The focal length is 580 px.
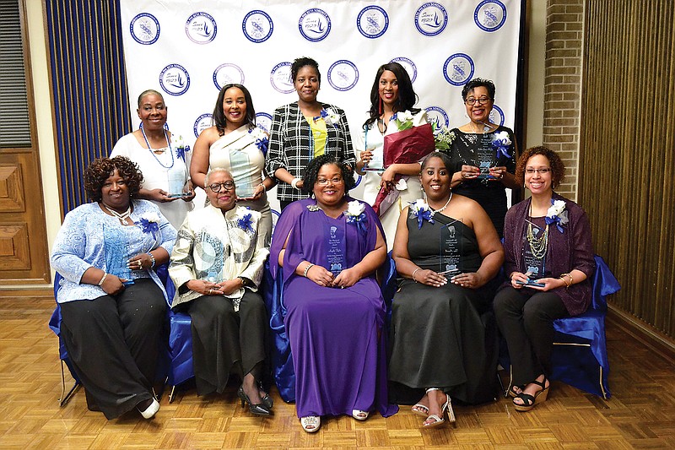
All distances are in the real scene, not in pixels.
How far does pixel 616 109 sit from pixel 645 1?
774mm

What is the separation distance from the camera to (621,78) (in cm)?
436

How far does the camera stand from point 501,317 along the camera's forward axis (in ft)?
10.3

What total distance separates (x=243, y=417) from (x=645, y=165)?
313 cm

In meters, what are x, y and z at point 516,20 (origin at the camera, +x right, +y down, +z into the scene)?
(1.50, -1.71, 4.86)

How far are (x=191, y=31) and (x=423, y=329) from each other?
11.1 feet

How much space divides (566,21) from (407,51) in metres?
1.39

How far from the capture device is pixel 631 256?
4.24 meters

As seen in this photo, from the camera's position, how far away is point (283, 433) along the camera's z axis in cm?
289

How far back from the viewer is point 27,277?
5.64 m

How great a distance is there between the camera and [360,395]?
303cm

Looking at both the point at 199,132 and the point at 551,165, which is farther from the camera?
the point at 199,132

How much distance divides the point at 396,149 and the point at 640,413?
195 centimetres

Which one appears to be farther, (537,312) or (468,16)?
(468,16)

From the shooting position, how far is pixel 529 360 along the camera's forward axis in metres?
3.09

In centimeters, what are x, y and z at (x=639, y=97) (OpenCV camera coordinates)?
(212, -90, 410)

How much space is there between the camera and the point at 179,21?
195 inches

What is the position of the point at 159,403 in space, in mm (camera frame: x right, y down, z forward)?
(-994, 996, 3258)

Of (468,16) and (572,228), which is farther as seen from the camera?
(468,16)

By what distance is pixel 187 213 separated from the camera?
3.66 m

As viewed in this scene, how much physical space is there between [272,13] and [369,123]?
5.95 feet
